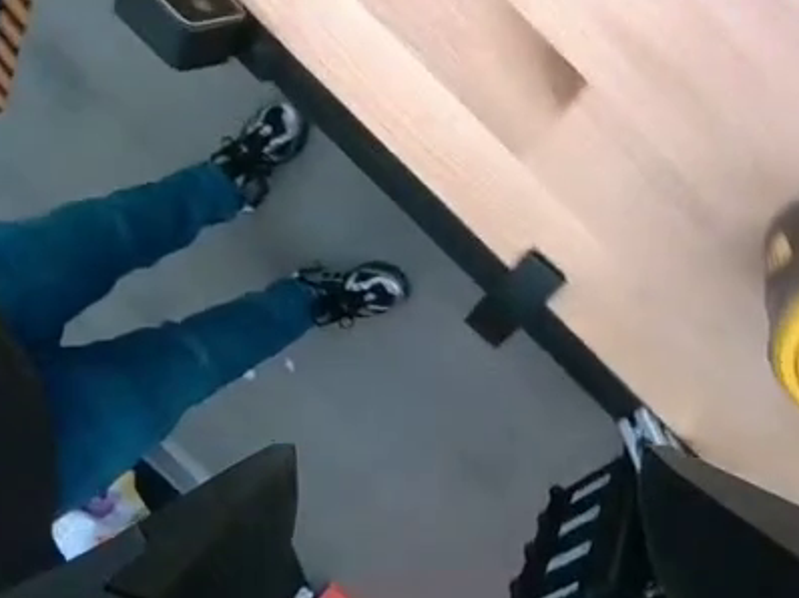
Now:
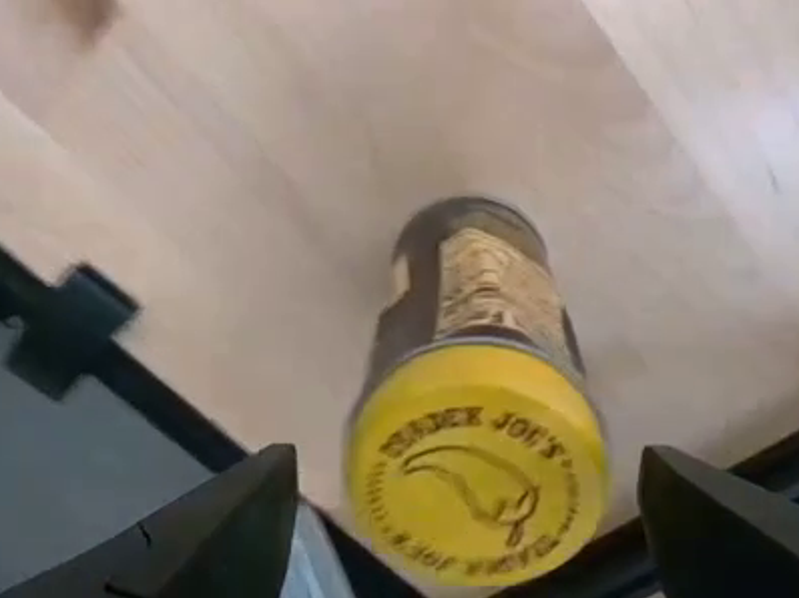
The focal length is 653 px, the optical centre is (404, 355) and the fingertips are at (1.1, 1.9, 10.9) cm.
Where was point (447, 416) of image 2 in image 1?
out of view
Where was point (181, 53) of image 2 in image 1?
[624, 108]
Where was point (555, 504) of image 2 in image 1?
out of view
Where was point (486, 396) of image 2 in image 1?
out of view
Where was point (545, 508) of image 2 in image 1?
out of view
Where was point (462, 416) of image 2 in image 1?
out of view
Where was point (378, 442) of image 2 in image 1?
out of view
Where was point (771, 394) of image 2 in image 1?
out of view
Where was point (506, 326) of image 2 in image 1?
out of view
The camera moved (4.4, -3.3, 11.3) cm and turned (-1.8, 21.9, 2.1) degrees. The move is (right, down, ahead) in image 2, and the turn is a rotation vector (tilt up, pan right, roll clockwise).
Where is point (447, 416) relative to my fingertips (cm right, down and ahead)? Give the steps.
In image 1: out of view, so can't triangulate
Depth ≈ 11.2 cm
Right of the camera = (x - centre x) * depth / focal length = (447 - 404) * 11.2 / 653 = 0.7 cm
Down from the camera = (y - centre y) * depth / focal length = (416 - 355) * 11.2 / 653 = 1.0 cm
From the fingertips = (right, down, depth) - fingertips = (0.7, 1.0, 11.2) - (1.1, 1.9, 10.9) = (-0.4, -0.9, 0.3) cm
If I closed now, would that point be between the fingertips? maybe
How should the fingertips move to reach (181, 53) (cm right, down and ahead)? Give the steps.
In image 1: (624, 108)
Lens distortion: small
Without the rotation = (624, 108) rotated by (1.8, -21.9, -2.1) degrees = (359, 94)
Shift in x = 359 - 181 = 178 px
Pixels from centre = 359 - 404 = -45 px
Depth = (focal length * move right - pixels from centre * move ahead) / shift = (653 * 4.4 - (-45) * 11.3) / 178 = (2873.2 - (-508.5)) / 178 = 3381.7 / 178 = 19.0 cm
Right of the camera = (x - centre x) * depth / focal length = (181 - 404) * 19.0 / 653 = -6.5 cm
Down from the camera = (y - centre y) * depth / focal length = (53 - 355) * 19.0 / 653 = -8.8 cm
From the fingertips = (right, down, depth) - fingertips = (-6.5, -8.8, 19.0) - (1.1, 1.9, 10.9) = (-7.6, -10.7, 8.1) cm
If I closed now, would that point be between the fingertips? no
